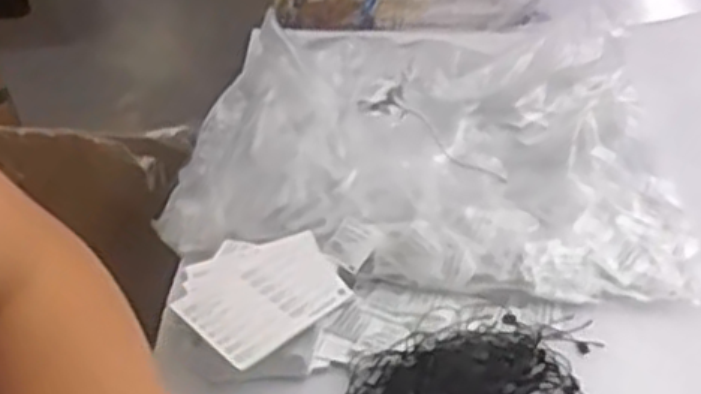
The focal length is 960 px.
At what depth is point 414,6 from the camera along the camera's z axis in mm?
1217

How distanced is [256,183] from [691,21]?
565mm

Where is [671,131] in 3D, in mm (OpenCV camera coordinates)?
(358, -73, 1038)

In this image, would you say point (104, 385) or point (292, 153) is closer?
point (104, 385)

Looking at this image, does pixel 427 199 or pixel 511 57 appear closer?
pixel 427 199

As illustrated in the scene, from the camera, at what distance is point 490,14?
1168 mm

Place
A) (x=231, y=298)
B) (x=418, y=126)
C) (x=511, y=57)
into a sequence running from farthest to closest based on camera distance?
(x=511, y=57) > (x=418, y=126) > (x=231, y=298)

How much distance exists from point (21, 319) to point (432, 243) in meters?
0.417

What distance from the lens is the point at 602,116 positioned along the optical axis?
2.961ft

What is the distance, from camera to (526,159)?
2.844 ft

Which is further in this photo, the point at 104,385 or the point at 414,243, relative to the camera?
the point at 414,243

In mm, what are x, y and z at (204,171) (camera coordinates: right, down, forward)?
(-127, -23, 858)

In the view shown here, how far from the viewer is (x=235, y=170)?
853 millimetres

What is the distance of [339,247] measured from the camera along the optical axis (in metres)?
0.767

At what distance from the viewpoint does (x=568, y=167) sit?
2.710ft

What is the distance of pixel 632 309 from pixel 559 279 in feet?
0.202

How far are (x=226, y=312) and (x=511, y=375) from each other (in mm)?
209

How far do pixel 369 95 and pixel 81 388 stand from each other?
56.6cm

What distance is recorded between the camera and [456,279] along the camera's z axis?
753 millimetres

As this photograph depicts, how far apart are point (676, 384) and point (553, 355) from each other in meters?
0.090

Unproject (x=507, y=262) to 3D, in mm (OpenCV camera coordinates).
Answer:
(123, 52, 746)

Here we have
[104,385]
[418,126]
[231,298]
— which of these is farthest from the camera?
[418,126]

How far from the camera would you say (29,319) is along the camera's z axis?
383 millimetres
